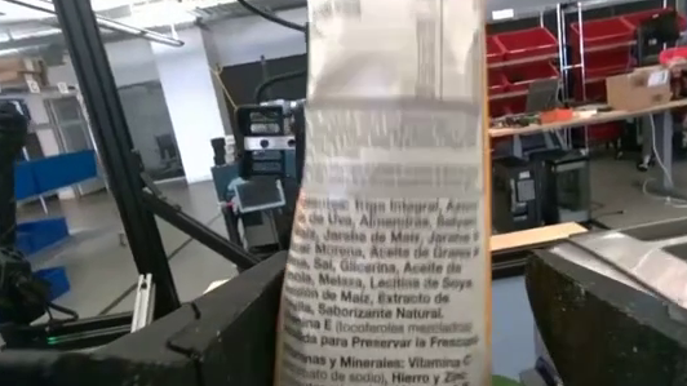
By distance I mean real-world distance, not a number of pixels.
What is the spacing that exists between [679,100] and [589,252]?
3.309 m

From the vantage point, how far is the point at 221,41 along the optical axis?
4.766 metres

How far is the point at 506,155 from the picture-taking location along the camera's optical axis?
123.93 inches

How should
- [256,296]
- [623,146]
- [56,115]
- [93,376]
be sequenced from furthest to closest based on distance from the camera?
[56,115]
[623,146]
[256,296]
[93,376]

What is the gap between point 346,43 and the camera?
0.081m

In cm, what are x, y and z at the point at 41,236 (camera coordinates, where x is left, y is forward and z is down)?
(269.9, 388.4, 39.5)

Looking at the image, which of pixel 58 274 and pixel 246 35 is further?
pixel 246 35

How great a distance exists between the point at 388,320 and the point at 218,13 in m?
5.242

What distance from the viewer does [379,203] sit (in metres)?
0.079

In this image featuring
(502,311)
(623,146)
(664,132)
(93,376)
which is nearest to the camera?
(93,376)

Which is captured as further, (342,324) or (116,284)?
(116,284)

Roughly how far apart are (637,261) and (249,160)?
27.4 cm

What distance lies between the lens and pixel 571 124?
2.722 m

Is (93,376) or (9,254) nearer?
(93,376)

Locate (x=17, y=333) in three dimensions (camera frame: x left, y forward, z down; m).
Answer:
(0.514, 0.686, 0.223)

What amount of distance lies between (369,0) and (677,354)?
0.078 metres

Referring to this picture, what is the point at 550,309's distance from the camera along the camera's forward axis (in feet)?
0.296

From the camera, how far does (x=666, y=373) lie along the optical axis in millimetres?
59

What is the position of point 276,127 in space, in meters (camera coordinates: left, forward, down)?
(0.049, 0.316, -0.049)

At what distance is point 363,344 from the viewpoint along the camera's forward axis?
7.9 cm

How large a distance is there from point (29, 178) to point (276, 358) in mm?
4357

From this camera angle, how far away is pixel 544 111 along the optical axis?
3.441m
